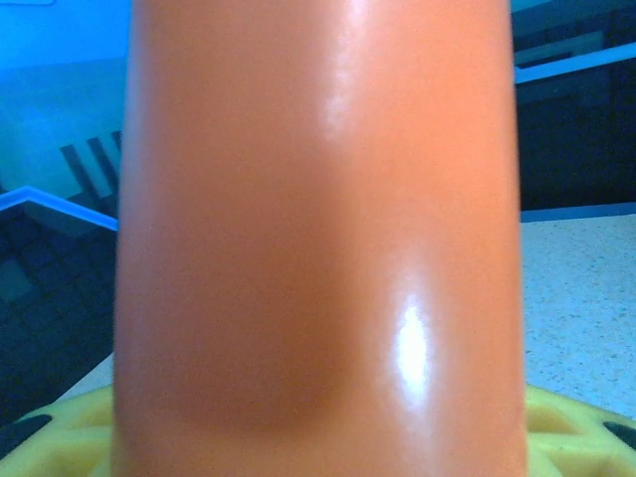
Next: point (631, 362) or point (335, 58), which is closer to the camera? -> point (335, 58)
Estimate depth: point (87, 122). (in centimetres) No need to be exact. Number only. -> 57
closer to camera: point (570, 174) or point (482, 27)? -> point (482, 27)
